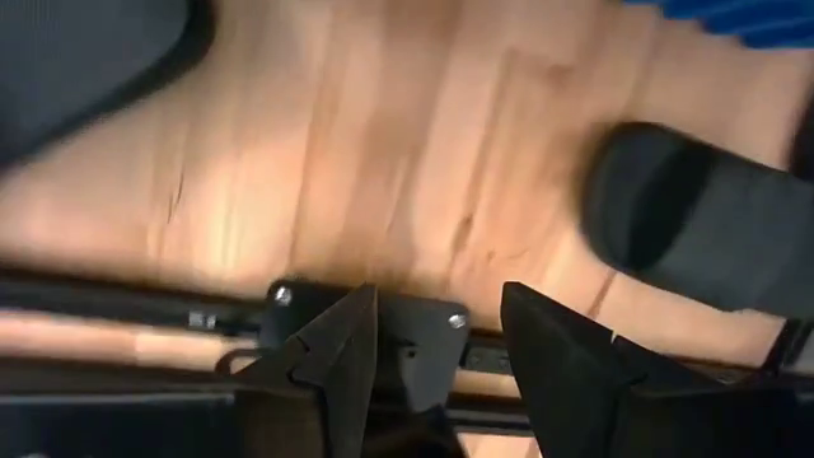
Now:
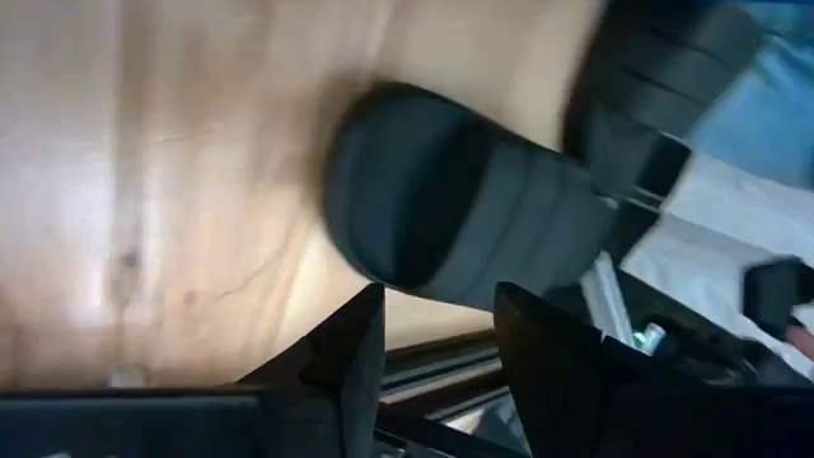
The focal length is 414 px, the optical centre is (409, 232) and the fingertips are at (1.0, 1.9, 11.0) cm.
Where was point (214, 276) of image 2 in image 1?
[506, 243]
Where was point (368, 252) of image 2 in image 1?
[612, 238]
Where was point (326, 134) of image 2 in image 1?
[586, 156]
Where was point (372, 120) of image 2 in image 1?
[618, 146]
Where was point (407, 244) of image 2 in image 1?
[640, 233]
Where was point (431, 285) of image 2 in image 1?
[654, 269]
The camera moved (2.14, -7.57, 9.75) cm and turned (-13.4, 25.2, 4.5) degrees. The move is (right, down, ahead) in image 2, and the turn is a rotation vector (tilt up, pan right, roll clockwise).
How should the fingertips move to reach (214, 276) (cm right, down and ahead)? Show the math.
Match in image 1: (506, 243)
Lens distortion: small
Corrected for the turn = (506, 243) rotated by (13.4, -25.2, -4.5) degrees = (317, 143)
Parallax in y = 143 - 276 = -133 px
Pixels from centre = 143 - 232 = -89 px
Depth = (focal length * move down - pixels from centre * move ahead) / parallax = (414 * (-7.57) - (-89) * 9.75) / (-133) = (-3133.98 - (-867.75)) / (-133) = -2266.23 / (-133) = 17.0 cm
Right of the camera = (x - centre x) * depth / focal length = (214 - 409) * 17.0 / 414 = -8.0 cm
Down from the camera = (y - centre y) * depth / focal length = (276 - 232) * 17.0 / 414 = 1.8 cm
From the fingertips = (right, down, depth) - fingertips = (-8.0, 1.8, 17.0) - (1.0, 1.9, 11.0) = (-9.0, -0.1, 6.0) cm
Between the fingers? no
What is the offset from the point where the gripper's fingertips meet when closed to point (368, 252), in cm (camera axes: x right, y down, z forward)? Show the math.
Match in image 1: (612, 238)
Lens distortion: small
Corrected for the turn = (612, 238) rotated by (13.4, -25.2, -4.5) degrees = (414, 135)
Parallax in y = 135 - 252 = -117 px
Pixels from centre = 135 - 232 = -97 px
Depth = (focal length * move down - pixels from centre * move ahead) / parallax = (414 * (-7.57) - (-97) * 9.75) / (-117) = (-3133.98 - (-945.75)) / (-117) = -2188.23 / (-117) = 18.7 cm
Right of the camera = (x - centre x) * depth / focal length = (368 - 409) * 18.7 / 414 = -1.9 cm
Down from the camera = (y - centre y) * depth / focal length = (252 - 232) * 18.7 / 414 = 0.9 cm
From the fingertips = (right, down, depth) - fingertips = (-1.9, 0.9, 18.7) - (1.0, 1.9, 11.0) = (-2.9, -1.0, 7.7) cm
Between the fingers? no
